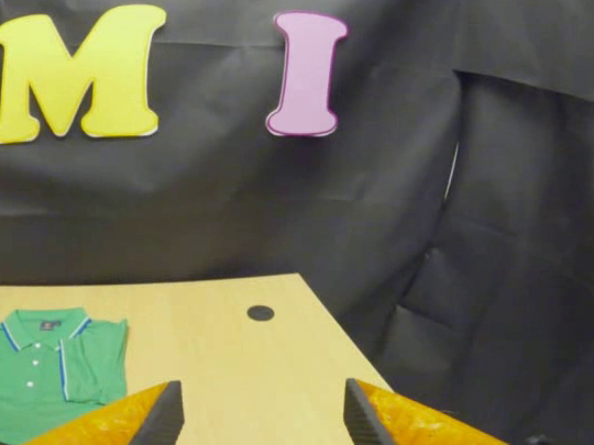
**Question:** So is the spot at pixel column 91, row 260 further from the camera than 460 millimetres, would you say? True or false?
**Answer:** true

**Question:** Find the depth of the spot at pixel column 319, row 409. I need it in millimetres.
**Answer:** about 444 millimetres

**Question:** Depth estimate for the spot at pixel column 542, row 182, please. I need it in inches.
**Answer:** about 24.7 inches

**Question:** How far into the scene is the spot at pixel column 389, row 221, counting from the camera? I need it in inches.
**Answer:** about 34.1 inches

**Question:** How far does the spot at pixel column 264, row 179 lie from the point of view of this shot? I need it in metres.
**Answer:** about 0.734 metres

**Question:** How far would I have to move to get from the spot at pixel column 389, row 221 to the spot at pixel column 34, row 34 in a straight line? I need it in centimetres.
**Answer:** about 94.1 centimetres

